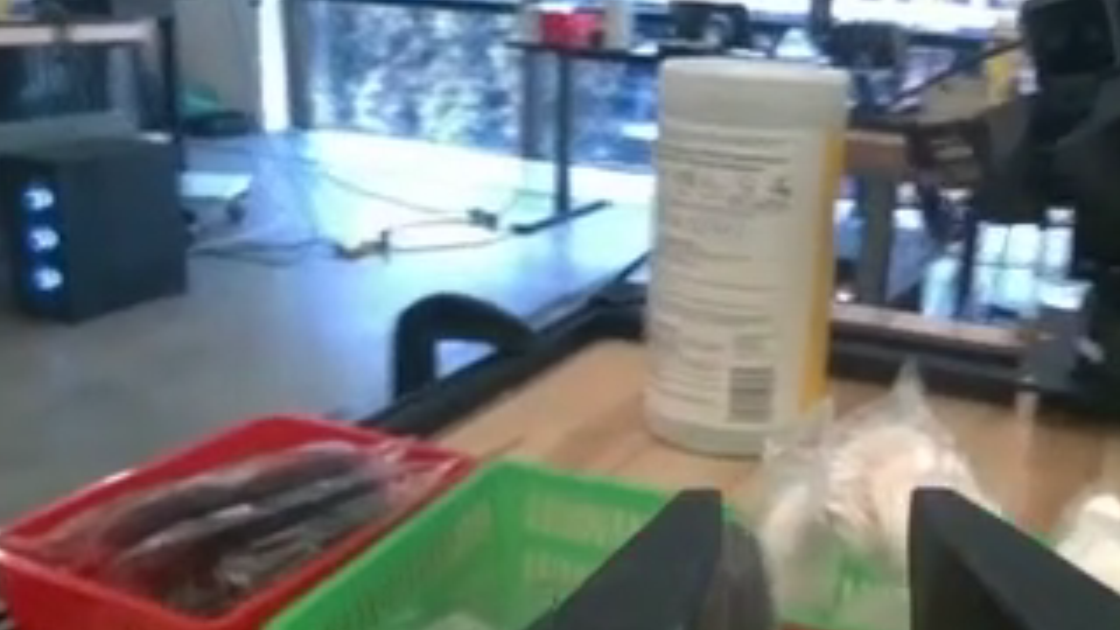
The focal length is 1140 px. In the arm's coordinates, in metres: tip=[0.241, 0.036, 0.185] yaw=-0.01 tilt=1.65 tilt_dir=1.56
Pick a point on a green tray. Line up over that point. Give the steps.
Green tray: at (516, 537)
Spot straight below the gripper: below the image
Gap right in the image ≈ -0.089 m
Gap up in the image ≈ 0.336 m
Image right, in the arm's axes = (cos(yaw), sin(yaw)) = (cos(-0.01), sin(-0.01)) = (1.000, -0.010)
Image up, in the arm's axes = (-sin(yaw), cos(yaw)) = (0.010, 1.000)
Move = gap right × image right + gap up × image up = -0.089 × (1.000, -0.010) + 0.336 × (0.010, 1.000) = (-0.086, 0.337) m
Goal = tip + move = (0.241, 0.036) + (-0.086, 0.337) = (0.155, 0.373) m
Length of the move = √((-0.086)² + 0.337²) = 0.348 m
Lined up to begin with (within 0.02 m)? 0.348 ≥ 0.02, so no
